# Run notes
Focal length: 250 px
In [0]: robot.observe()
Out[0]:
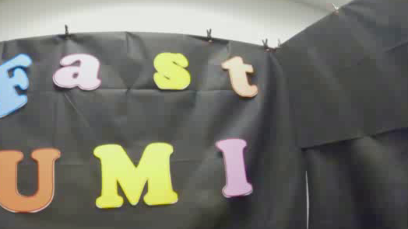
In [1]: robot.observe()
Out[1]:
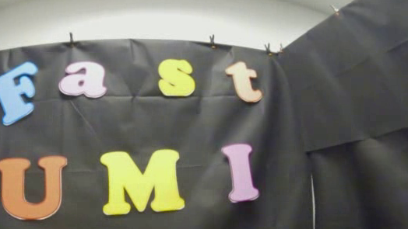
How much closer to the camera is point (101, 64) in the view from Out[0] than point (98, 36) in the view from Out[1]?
0.19m.
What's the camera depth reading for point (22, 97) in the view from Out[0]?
0.98m.
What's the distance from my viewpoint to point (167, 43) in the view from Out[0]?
1.39m.
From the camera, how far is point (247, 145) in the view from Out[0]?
1.24m.
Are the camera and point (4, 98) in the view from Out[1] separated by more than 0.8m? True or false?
True.
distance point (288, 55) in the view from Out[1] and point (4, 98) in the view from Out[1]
1.66m.
